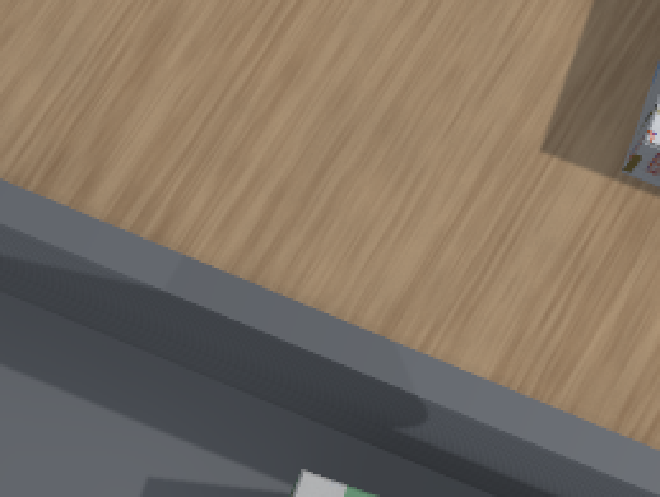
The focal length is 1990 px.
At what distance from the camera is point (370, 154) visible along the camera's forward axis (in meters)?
0.58

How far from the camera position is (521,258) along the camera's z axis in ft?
1.90

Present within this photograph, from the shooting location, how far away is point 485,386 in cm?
49.1

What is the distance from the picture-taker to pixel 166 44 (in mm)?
588

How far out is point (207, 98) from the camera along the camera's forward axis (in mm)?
585

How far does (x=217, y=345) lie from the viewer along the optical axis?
52.0cm
